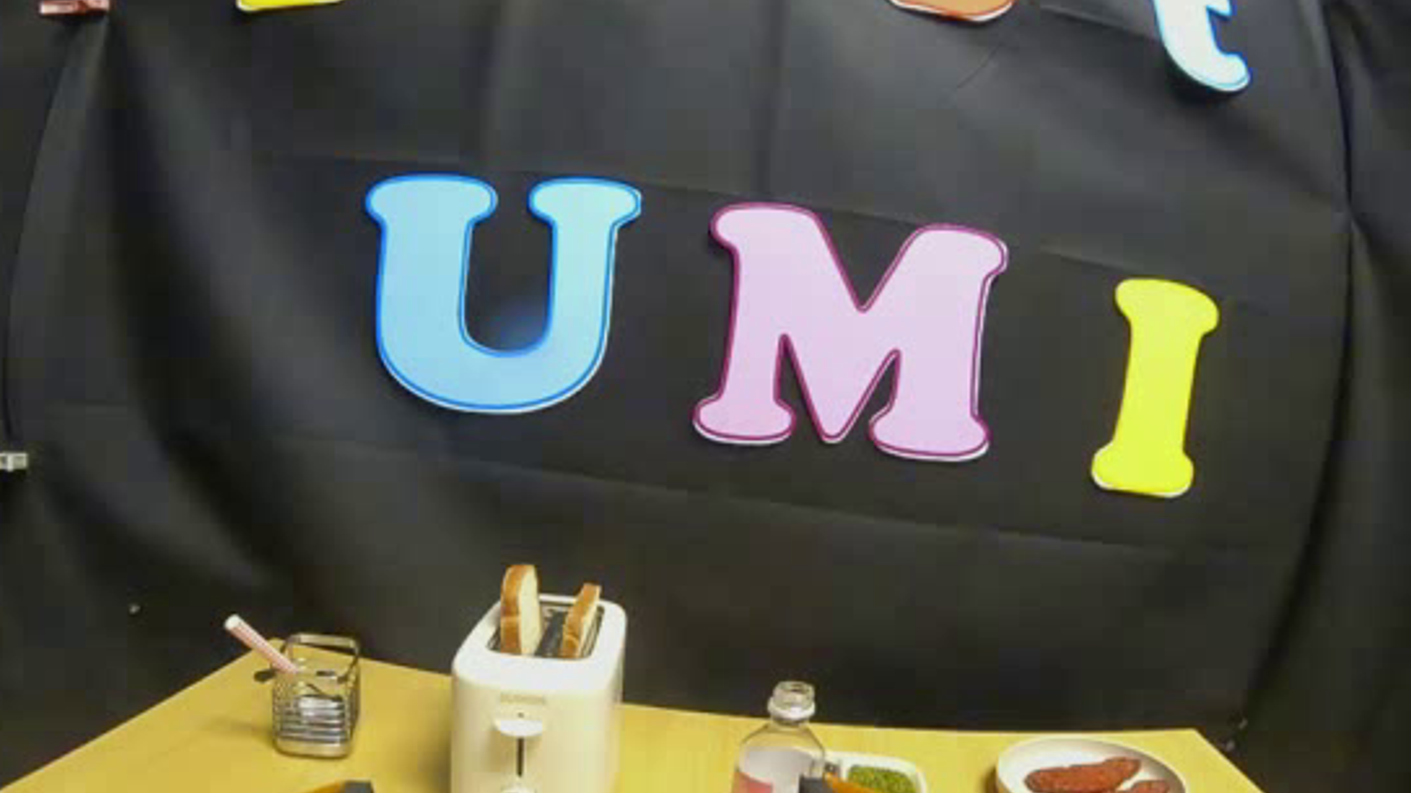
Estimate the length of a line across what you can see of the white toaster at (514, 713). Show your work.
Physical size ≈ 11.8 cm
Edges: (453, 711), (616, 718)
Apparent size = sqrt((616 - 453)^2 + (718 - 711)^2) = 163 px
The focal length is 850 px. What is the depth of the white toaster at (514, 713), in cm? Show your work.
Depth = focal length * physical size / apparent size = 850 * 11.8 / 163 = 61.5 cm
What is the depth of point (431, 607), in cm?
95.0
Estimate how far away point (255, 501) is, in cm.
94.3
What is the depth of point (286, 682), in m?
0.68
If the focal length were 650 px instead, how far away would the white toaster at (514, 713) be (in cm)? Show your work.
Depth = focal length * physical size / apparent size = 650 * 11.8 / 163 = 47.1 cm
